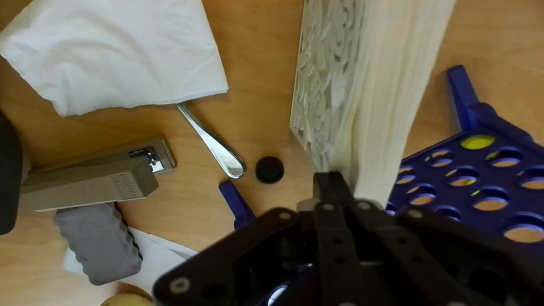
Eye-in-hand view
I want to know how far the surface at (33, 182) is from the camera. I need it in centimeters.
About 29.3cm.
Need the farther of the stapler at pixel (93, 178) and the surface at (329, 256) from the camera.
It's the stapler at pixel (93, 178).
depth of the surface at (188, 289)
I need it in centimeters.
Close to 8.4cm.
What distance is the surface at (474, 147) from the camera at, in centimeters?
Roughly 27.0cm from the viewpoint.
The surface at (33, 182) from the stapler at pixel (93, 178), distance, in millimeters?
roughly 73mm
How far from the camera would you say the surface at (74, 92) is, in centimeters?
Depth: 27.1cm.
